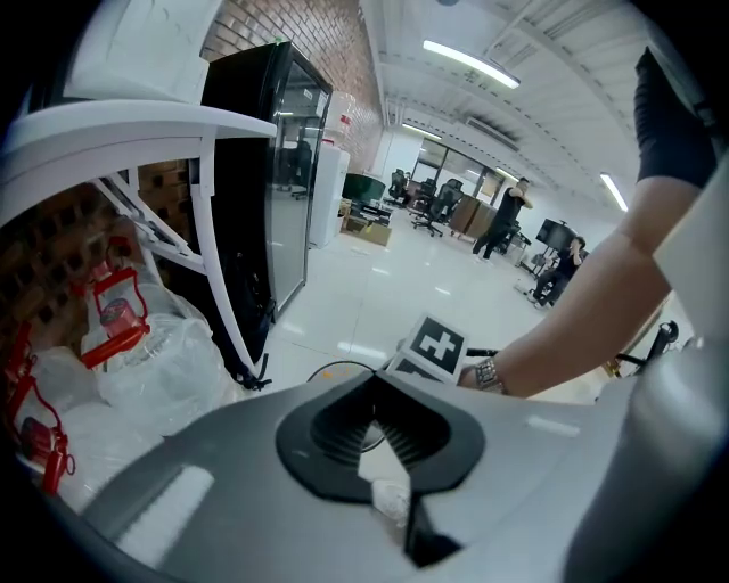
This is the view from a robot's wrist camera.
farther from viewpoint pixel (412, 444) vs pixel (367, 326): Pixel (367, 326)
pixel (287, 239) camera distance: 66.2 centimetres
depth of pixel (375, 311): 105.4 centimetres
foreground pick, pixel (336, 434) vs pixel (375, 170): Pixel (336, 434)
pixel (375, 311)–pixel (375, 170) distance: 470.0 centimetres
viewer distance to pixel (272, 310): 64.2 centimetres
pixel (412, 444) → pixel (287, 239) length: 75.3 centimetres
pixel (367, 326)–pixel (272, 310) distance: 49.8 centimetres
